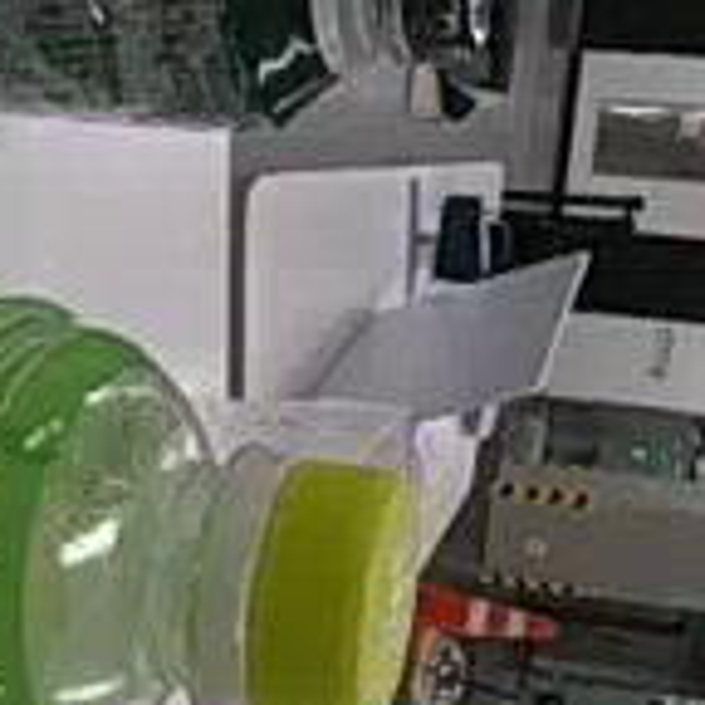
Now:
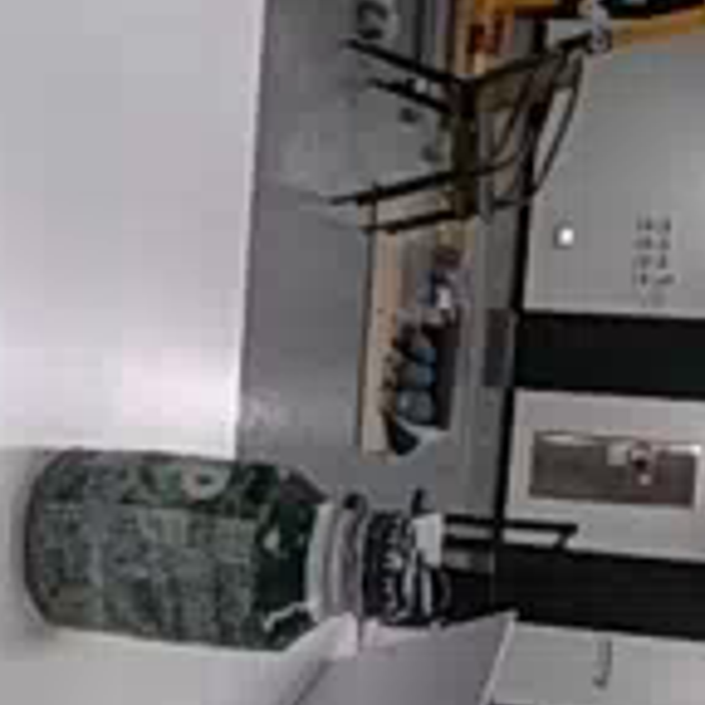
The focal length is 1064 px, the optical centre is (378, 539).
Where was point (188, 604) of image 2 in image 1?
[121, 33]
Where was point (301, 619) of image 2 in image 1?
[309, 65]
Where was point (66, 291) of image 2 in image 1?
out of view
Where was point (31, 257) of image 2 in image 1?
out of view
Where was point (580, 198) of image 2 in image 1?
out of view
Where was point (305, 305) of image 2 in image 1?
out of view
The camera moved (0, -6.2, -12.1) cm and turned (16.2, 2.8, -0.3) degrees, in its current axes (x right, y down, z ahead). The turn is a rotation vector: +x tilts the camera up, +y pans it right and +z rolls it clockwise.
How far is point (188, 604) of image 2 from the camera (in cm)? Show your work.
Match in image 1: (121, 33)
Lens distortion: small
With the camera's turn undone = (121, 33) rotated by (-16.2, -2.8, 0.3) degrees = (91, 361)
Disparity in y = 361 − 604 = -243 px
Pixels from centre = 361 − 539 = -178 px
Depth = (focal length × move down − pixels from centre × move ahead) ÷ disparity = (1064 × (-6.2) − (-178) × (-12.1)) ÷ (-243) = (-6596.8 − 2153.8) ÷ (-243) = -8750.6 ÷ (-243) = 36.0 cm
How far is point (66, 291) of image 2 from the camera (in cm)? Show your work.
Match in image 1: out of view, so can't triangulate
Estimated depth ≈ 38.4 cm
